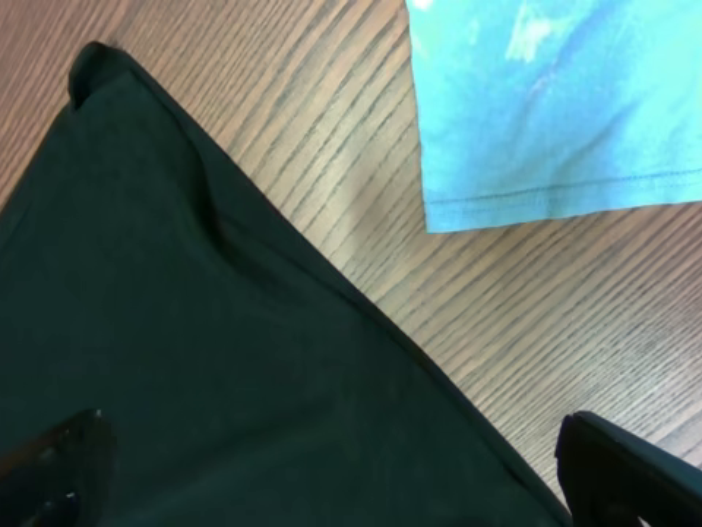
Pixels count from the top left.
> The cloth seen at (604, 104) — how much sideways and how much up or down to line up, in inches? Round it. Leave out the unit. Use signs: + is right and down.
[5, -2]
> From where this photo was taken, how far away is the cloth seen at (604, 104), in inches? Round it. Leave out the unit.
9
